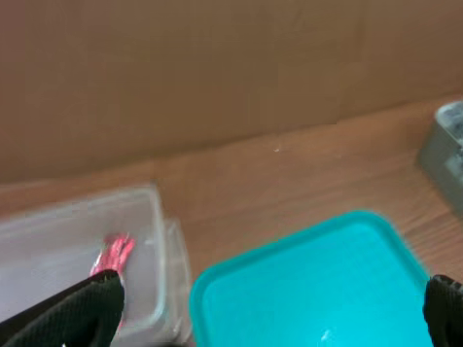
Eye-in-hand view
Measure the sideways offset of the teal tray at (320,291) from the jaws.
6.1cm right

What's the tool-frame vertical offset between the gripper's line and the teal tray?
25.1cm down

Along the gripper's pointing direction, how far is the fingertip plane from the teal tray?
24.0cm

